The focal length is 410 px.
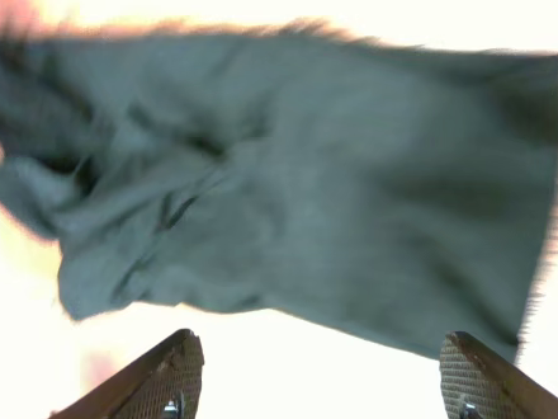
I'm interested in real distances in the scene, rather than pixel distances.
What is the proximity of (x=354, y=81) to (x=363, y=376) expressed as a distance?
22.0 cm

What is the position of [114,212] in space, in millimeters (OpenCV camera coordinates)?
(-111, 2, 293)

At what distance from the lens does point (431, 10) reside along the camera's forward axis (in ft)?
0.667

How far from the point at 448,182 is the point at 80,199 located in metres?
0.243

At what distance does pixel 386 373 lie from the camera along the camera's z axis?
303 mm

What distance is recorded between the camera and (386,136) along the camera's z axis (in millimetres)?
224

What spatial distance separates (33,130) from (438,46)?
0.323m

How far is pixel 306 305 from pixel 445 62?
0.575 ft

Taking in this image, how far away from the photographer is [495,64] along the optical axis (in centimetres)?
19.7

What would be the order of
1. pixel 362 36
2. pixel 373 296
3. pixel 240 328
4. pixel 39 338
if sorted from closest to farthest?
pixel 362 36 < pixel 373 296 < pixel 240 328 < pixel 39 338

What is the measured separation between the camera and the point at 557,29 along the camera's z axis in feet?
0.588

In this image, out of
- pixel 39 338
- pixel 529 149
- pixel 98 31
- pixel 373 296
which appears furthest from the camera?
pixel 39 338

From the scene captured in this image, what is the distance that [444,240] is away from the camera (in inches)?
8.65

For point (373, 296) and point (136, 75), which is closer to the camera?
point (373, 296)

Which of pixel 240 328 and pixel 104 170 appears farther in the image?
pixel 240 328

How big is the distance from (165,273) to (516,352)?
250 millimetres

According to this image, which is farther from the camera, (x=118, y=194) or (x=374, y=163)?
(x=118, y=194)

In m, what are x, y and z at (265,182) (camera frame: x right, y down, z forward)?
(-0.008, -0.018, 0.272)

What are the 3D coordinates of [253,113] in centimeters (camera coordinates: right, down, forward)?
(-1.7, -6.4, 27.5)

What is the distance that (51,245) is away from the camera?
0.456 m

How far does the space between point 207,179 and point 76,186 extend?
0.300ft

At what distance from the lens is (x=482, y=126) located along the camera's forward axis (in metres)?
0.201

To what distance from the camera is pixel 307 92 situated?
248mm
